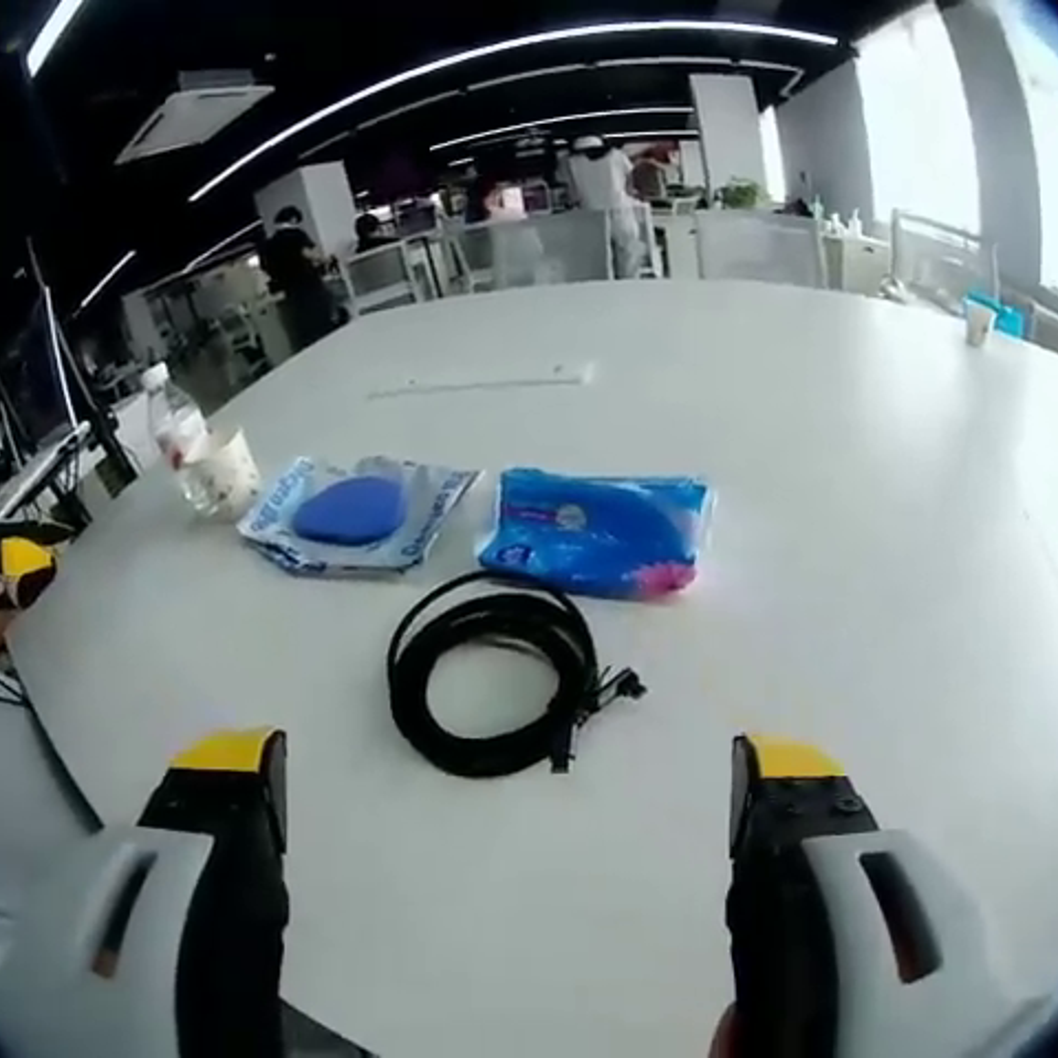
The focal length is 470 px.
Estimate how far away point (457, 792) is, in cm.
18.8
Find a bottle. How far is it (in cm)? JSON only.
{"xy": [177, 428], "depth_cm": 37.9}
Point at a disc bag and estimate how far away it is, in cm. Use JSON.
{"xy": [355, 512], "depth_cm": 35.6}
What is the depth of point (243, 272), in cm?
395.8
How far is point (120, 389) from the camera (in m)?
3.550
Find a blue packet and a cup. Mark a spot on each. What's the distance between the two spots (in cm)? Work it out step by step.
Blue packet: pixel (594, 530), depth ≈ 28.7 cm
Cup: pixel (225, 470), depth ≈ 37.8 cm
Difference across the image ≈ 32.3 cm
Depth difference = 37.8 − 28.7 = 9.1 cm
Distance = √(difference across the image² + depth difference²) = √(32.3² + 9.1²) = 33.6 cm
